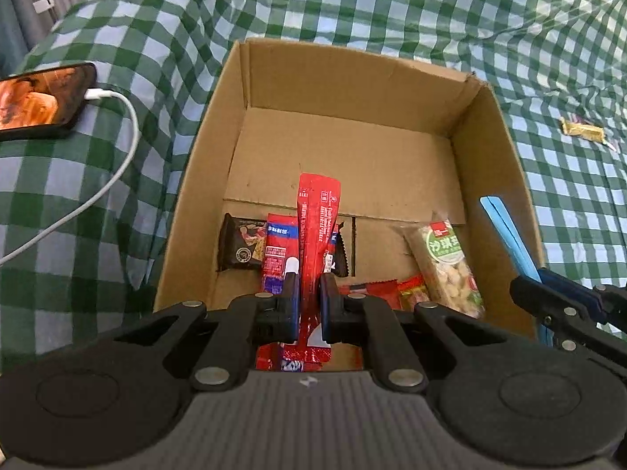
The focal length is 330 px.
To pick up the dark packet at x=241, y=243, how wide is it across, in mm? 43
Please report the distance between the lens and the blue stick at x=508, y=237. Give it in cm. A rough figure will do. 17
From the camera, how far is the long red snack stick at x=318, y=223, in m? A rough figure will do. 0.17
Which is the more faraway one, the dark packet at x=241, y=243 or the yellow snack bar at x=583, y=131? yellow snack bar
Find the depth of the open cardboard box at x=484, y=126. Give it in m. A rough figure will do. 0.32
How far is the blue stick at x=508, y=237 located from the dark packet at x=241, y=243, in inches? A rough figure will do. 8
